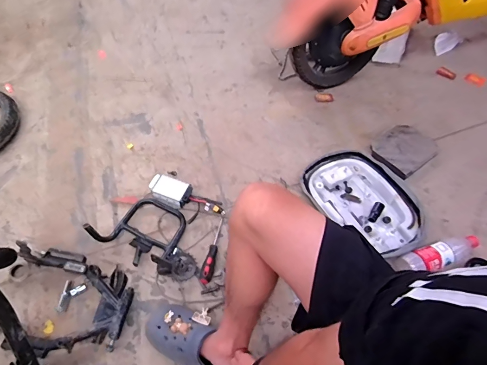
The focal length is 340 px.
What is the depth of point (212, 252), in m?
0.92
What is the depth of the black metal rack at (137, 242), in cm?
95.0
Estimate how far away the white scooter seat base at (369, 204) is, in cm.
103.1
